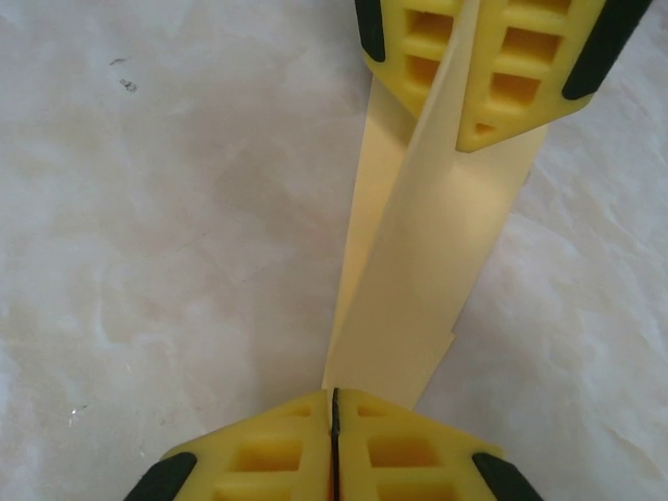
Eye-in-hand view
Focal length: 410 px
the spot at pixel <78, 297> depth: 101 mm
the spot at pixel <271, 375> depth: 108 mm
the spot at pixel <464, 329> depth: 129 mm
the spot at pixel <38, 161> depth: 110 mm
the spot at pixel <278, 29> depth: 152 mm
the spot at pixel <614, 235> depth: 163 mm
